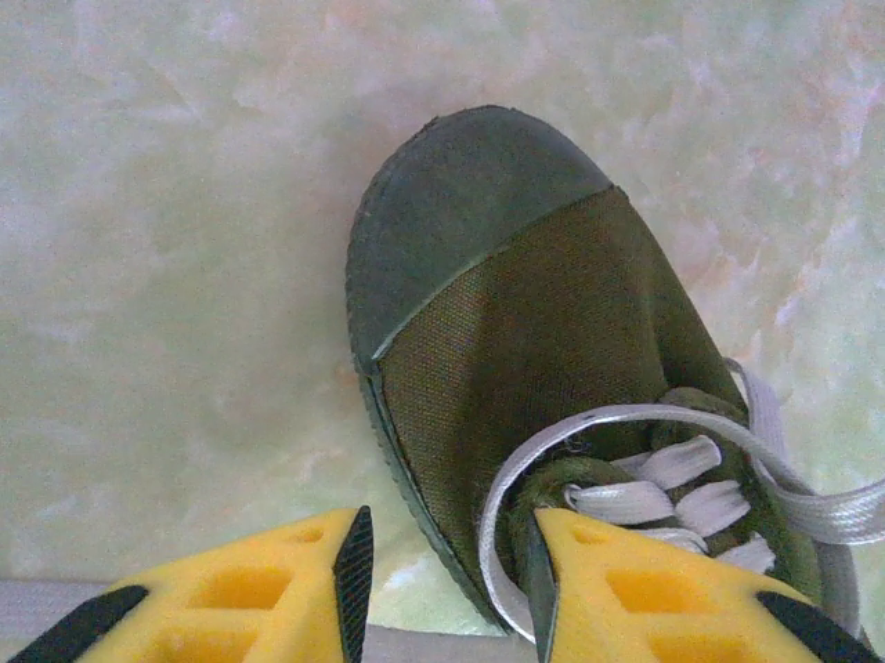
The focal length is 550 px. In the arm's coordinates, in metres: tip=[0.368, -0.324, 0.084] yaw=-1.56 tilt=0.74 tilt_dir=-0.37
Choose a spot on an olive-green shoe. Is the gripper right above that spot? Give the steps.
Olive-green shoe: at (517, 304)
Where the gripper would land: (398, 479)
Gap right in the picture ≈ 0.027 m
Gap up in the picture ≈ 0.043 m
Picture right, in the arm's axes = (cos(yaw), sin(yaw)) = (cos(-1.56), sin(-1.56)) = (0.011, -1.000)
Picture up, in the arm's axes = (-sin(yaw), cos(yaw)) = (1.000, 0.011)
Move = gap right × picture right + gap up × picture up = 0.027 × (0.011, -1.000) + 0.043 × (1.000, 0.011) = (0.043, -0.027) m
Target = tip + move = (0.368, -0.324) + (0.043, -0.027) = (0.411, -0.351) m
Distance to move = √(0.043² + (-0.027)²) = 0.051 m
Lined up (within 0.02 m)? 0.051 ≥ 0.02, so no
